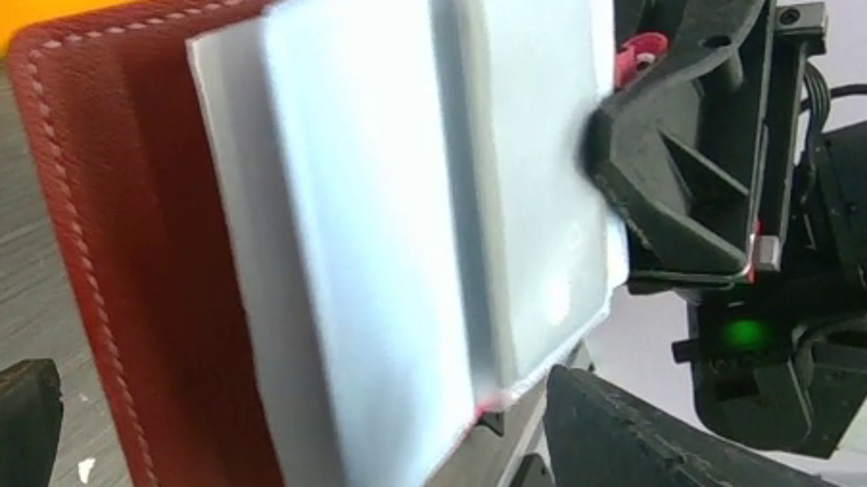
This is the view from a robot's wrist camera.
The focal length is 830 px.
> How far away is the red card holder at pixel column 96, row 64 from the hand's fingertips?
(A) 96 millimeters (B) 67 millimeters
(B) 67 millimeters
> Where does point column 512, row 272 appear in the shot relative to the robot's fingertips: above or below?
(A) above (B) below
(A) above
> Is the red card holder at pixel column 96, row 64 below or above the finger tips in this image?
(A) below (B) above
(B) above
